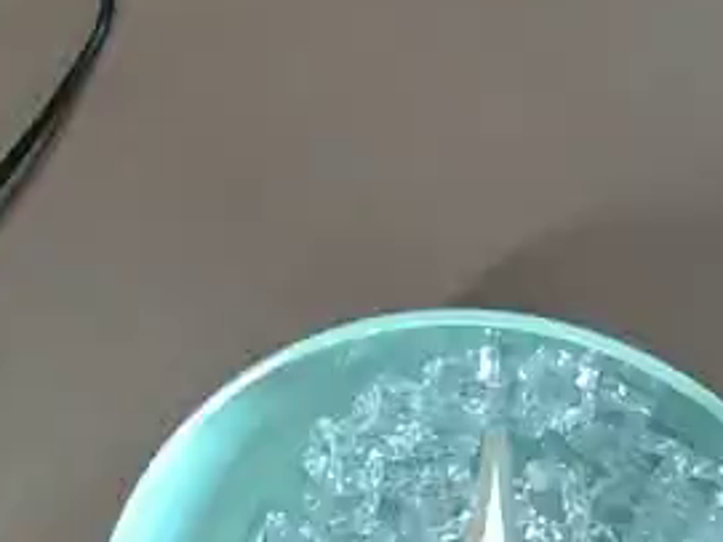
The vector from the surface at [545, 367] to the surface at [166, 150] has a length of 154 millimetres.
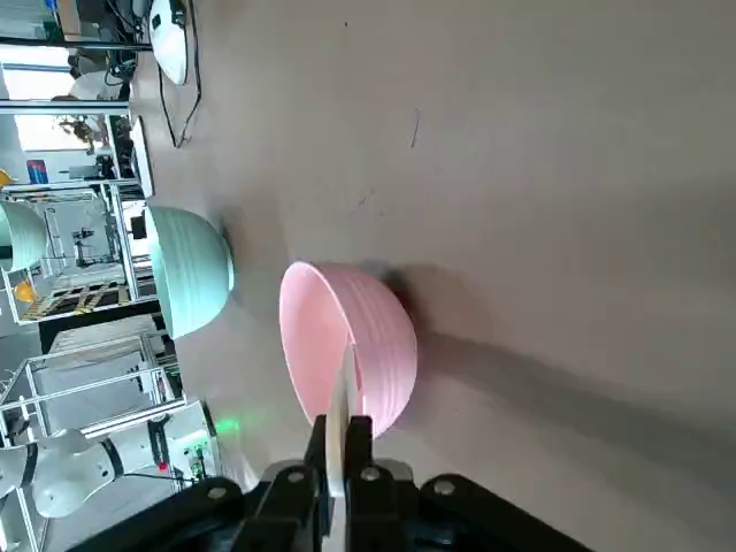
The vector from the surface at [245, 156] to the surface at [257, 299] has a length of 181 millimetres.
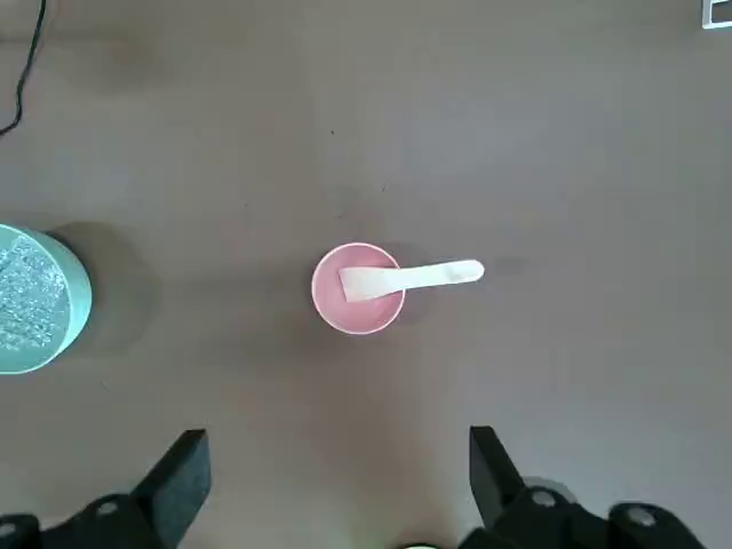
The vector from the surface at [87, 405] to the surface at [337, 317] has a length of 435 millimetres.
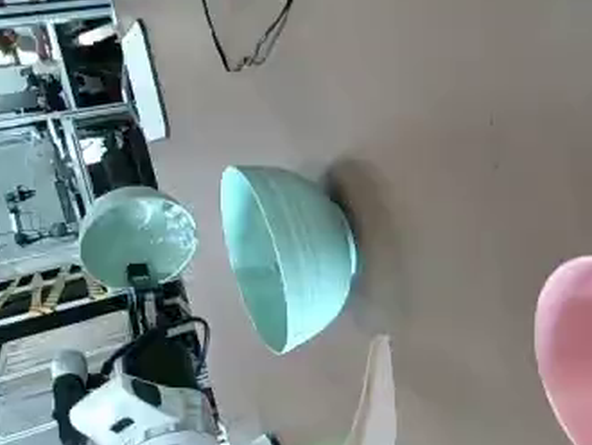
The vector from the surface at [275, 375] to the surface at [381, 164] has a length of 653 millimetres.
